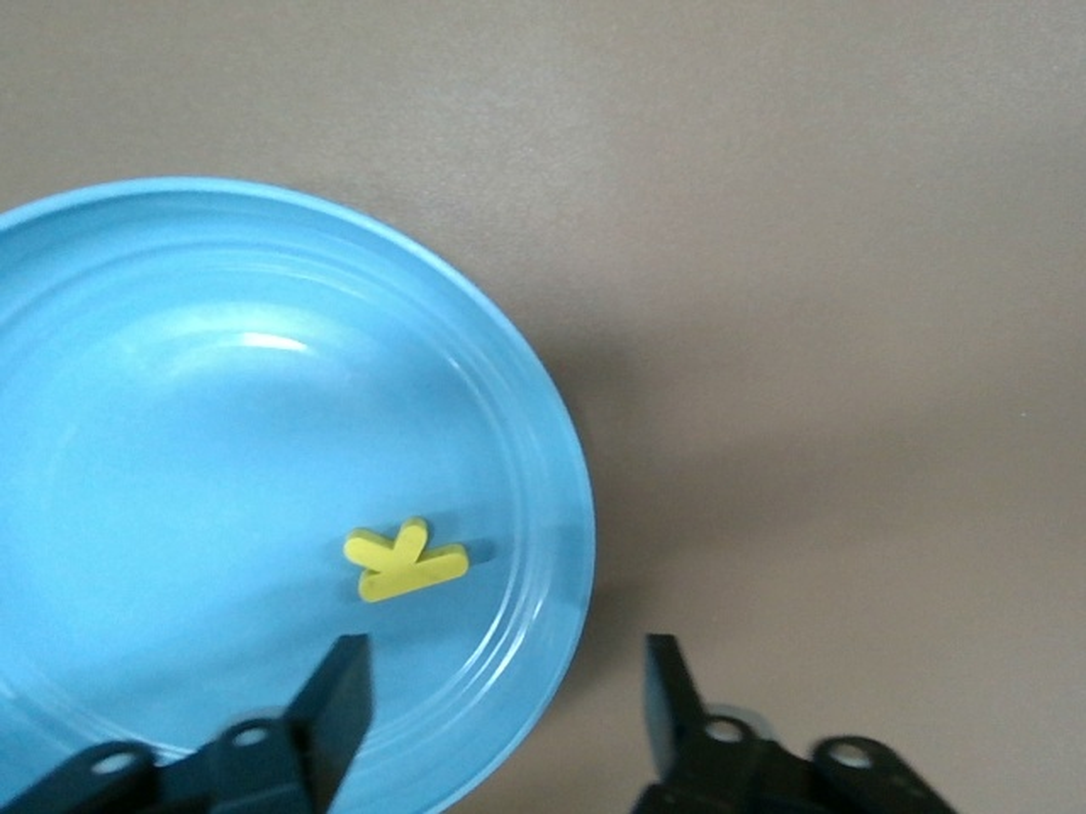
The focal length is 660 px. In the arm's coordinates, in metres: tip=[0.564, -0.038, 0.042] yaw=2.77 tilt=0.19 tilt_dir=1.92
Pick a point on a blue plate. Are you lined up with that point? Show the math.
Blue plate: at (170, 423)
Going straight down, the gripper lands at: (498, 590)
Gap right in the image ≈ -0.089 m
Gap up in the image ≈ 0.057 m
Image right, in the arm's axes = (cos(yaw), sin(yaw)) = (cos(2.77), sin(2.77)) = (-0.932, 0.363)
Image up, in the arm's axes = (-sin(yaw), cos(yaw)) = (-0.363, -0.932)
Move = gap right × image right + gap up × image up = -0.089 × (-0.932, 0.363) + 0.057 × (-0.363, -0.932) = (0.062, -0.085) m
New position = tip + move = (0.564, -0.038) + (0.062, -0.085) = (0.626, -0.123) m
Distance to move = √(0.062² + (-0.085)²) = 0.105 m
Lined up (within 0.02 m)? 0.105 ≥ 0.02, so no
